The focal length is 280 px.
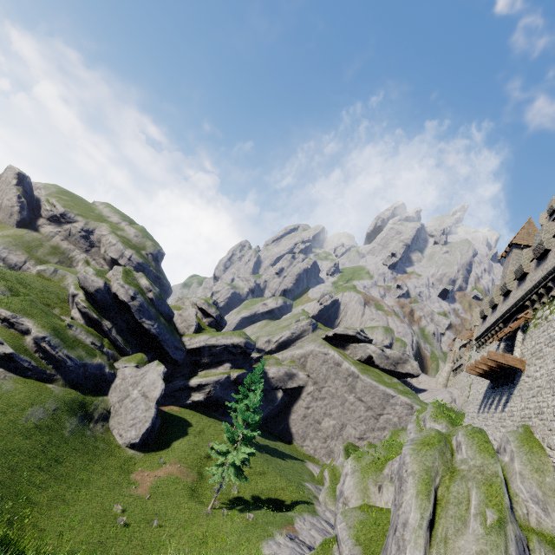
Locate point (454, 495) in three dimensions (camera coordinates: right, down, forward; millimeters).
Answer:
(6191, 7614, 9688)

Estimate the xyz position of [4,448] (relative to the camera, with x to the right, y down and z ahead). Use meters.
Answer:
(-20.69, 12.99, 21.05)

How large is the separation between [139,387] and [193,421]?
917 centimetres

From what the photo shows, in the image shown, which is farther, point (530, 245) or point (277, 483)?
point (530, 245)

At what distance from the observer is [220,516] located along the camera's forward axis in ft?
75.0

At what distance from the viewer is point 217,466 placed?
2503 cm

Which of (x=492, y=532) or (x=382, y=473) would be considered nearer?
(x=492, y=532)

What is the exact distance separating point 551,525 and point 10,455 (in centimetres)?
3204

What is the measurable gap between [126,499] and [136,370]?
590 inches

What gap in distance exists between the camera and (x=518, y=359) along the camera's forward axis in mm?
16250

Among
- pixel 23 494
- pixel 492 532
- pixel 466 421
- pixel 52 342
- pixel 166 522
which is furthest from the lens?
pixel 52 342

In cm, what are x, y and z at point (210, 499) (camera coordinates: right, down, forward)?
(-639, 2107, 2639)

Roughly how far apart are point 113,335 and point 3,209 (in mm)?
43238

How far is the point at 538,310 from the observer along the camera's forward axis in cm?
1661

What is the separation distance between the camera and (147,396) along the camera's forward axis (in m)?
32.6

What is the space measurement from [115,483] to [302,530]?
54.5 feet

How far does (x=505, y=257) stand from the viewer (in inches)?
1523

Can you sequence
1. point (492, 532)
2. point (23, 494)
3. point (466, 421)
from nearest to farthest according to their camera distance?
point (492, 532) < point (23, 494) < point (466, 421)

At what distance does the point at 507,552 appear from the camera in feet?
25.5

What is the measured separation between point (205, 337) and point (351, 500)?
98.6 feet

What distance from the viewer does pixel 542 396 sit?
43.3 feet

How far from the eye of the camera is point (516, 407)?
15.6 metres

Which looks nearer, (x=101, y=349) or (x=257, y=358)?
(x=101, y=349)
